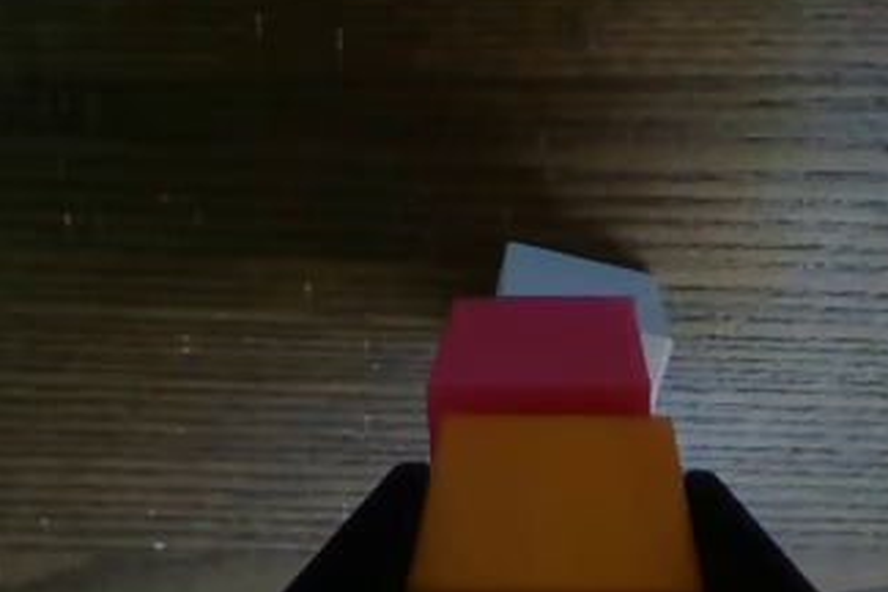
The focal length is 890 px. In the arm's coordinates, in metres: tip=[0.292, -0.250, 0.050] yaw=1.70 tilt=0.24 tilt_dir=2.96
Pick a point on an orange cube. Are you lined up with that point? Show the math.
Orange cube: pixel (552, 574)
Where the gripper would land: (544, 523)
Offset right in the picture ≈ 0.000 m
Offset up in the picture ≈ 0.009 m (measured parallel to the ground, though from here the point appears below the landing spot)
Picture right, in the arm's axes = (cos(yaw), sin(yaw)) = (cos(1.70), sin(1.70)) = (-0.129, 0.992)
Picture up, in the arm's axes = (-sin(yaw), cos(yaw)) = (-0.992, -0.129)
Move = offset right × picture right + offset up × picture up = 0.000 × (-0.129, 0.992) + 0.009 × (-0.992, -0.129) = (-0.009, -0.001) m
Target = tip + move = (0.292, -0.250) + (-0.009, -0.001) = (0.283, -0.251) m
Distance to move = √((-0.009)² + (-0.001)²) = 0.009 m
Lined up (within 0.02 m)? 0.009 < 0.02, so yes
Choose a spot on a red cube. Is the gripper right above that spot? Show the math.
Red cube: pixel (541, 354)
Where the gripper would land: (544, 523)
Offset right in the picture ≈ 0.000 m
Offset up in the picture ≈ 0.013 m
Picture right, in the arm's axes = (cos(yaw), sin(yaw)) = (cos(1.70), sin(1.70)) = (-0.129, 0.992)
Picture up, in the arm's axes = (-sin(yaw), cos(yaw)) = (-0.992, -0.129)
Move = offset right × picture right + offset up × picture up = 0.000 × (-0.129, 0.992) + 0.013 × (-0.992, -0.129) = (-0.013, -0.002) m
Target = tip + move = (0.292, -0.250) + (-0.013, -0.002) = (0.279, -0.252) m
Distance to move = √((-0.013)² + (-0.002)²) = 0.013 m
Lined up (within 0.02 m)? 0.013 < 0.02, so yes
